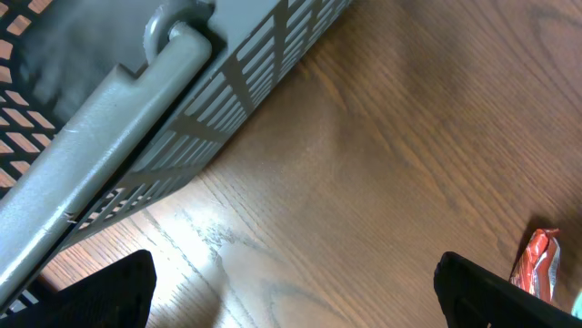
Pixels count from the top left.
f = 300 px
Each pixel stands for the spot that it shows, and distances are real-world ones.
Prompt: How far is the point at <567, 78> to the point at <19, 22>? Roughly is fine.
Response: ~65 centimeters

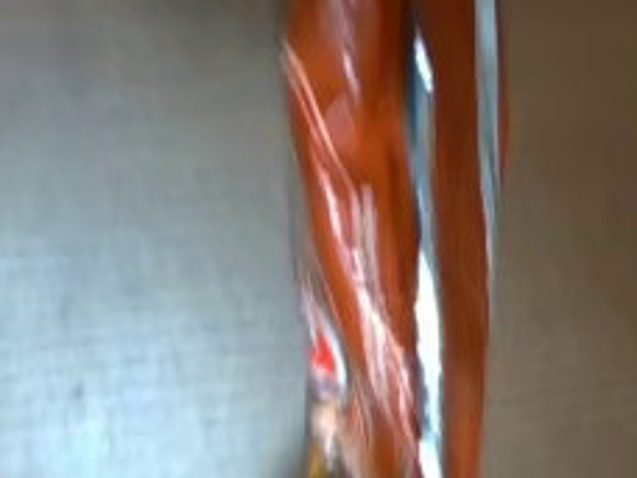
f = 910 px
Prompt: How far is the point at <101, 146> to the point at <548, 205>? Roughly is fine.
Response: ~9 centimeters

